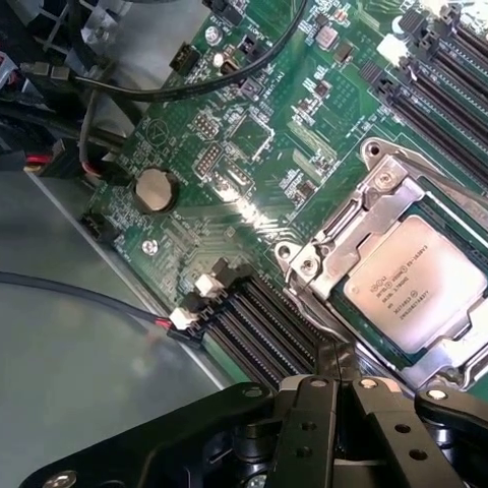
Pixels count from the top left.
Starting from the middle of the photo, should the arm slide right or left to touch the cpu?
right
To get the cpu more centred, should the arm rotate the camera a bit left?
no
